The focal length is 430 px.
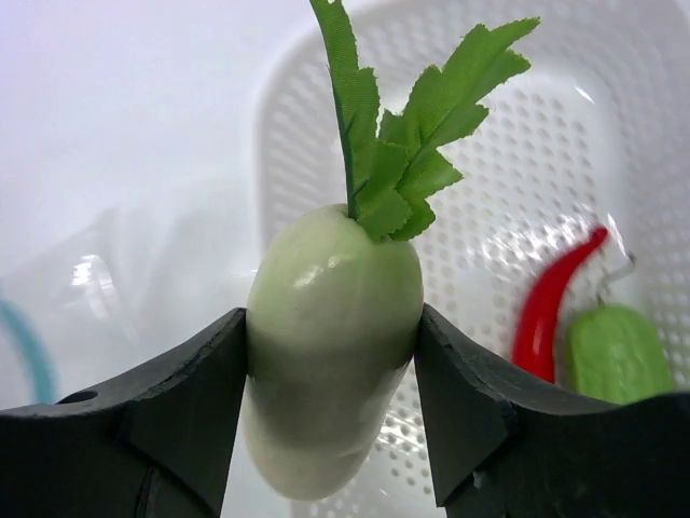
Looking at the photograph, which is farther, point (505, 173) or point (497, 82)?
point (505, 173)

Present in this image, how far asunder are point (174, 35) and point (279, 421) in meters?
0.384

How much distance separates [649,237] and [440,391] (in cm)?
22.4

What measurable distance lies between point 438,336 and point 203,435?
0.062 m

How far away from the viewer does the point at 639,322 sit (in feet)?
0.742

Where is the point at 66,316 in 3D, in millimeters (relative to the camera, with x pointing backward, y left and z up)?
(-415, 277, -54)

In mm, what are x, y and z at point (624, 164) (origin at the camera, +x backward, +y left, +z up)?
(-261, -172, 60)

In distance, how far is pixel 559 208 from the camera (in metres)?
0.274

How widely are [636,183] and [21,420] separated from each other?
12.13 inches

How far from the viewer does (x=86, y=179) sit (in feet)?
1.357

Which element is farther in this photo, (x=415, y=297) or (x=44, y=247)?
(x=44, y=247)

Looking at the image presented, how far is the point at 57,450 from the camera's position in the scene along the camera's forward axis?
50 millimetres

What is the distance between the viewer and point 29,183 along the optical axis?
440 millimetres

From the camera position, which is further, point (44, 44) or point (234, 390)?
point (44, 44)

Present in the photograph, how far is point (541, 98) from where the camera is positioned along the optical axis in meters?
0.279

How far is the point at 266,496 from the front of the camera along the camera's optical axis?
1.108 feet

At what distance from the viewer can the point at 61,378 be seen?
414mm

